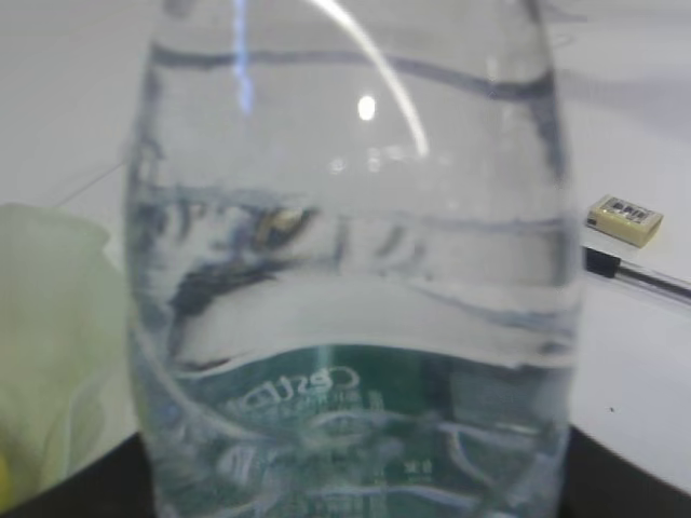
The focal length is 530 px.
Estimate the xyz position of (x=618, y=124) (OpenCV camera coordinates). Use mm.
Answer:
(203, -87, 400)

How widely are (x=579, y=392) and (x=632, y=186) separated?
6.70 inches

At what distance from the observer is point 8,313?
26.1 centimetres

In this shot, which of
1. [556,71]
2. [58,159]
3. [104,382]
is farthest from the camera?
[556,71]

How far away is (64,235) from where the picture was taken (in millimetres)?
259

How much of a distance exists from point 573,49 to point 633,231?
0.31 meters

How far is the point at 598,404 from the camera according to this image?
0.22 meters

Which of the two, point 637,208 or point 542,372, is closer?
point 542,372

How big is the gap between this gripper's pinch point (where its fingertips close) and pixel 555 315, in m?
0.17

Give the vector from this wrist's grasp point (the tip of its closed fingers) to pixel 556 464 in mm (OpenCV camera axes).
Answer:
(26, -1, -47)

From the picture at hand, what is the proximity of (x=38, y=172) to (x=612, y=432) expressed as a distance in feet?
1.35

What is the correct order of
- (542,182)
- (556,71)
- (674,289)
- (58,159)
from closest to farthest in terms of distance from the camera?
(674,289), (542,182), (58,159), (556,71)

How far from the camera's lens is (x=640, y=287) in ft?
0.88

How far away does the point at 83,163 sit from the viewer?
41.2cm

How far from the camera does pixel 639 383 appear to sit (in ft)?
0.74

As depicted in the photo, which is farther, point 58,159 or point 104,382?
point 58,159

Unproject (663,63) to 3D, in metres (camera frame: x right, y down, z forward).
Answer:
(0.286, -0.161, 0.484)

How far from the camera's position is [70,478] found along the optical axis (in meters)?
0.07

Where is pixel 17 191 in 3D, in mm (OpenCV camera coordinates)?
(-236, -36, 385)

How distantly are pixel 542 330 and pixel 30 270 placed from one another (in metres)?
0.25

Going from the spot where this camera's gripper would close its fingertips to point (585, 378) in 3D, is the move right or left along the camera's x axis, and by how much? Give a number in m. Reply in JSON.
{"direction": "right", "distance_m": 0.100}

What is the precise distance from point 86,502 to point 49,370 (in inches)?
8.34

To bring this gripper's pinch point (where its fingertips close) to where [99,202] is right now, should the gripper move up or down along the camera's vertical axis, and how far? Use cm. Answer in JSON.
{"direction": "up", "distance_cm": 5.8}

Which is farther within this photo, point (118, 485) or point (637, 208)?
point (637, 208)

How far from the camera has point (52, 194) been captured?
378 millimetres

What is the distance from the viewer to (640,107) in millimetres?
419

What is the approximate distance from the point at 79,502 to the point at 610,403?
0.695 feet
